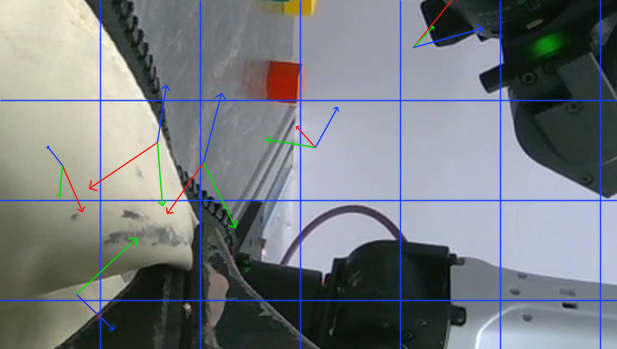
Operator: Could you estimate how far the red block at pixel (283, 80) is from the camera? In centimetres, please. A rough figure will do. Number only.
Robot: 54
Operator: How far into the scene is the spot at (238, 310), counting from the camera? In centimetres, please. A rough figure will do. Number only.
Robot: 10
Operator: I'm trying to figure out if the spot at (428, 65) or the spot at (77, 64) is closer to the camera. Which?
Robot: spot at (77, 64)
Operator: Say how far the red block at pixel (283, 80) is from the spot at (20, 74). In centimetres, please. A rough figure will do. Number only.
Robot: 46
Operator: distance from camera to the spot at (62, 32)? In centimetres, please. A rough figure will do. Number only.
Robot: 9
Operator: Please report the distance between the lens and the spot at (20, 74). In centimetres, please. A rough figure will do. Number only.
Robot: 9
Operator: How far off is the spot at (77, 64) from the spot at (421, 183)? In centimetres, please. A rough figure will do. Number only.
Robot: 66
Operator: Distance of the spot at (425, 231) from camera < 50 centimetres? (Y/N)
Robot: N
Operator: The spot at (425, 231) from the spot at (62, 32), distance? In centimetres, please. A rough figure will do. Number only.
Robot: 70
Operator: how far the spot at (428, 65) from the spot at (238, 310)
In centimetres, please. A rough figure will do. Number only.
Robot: 61
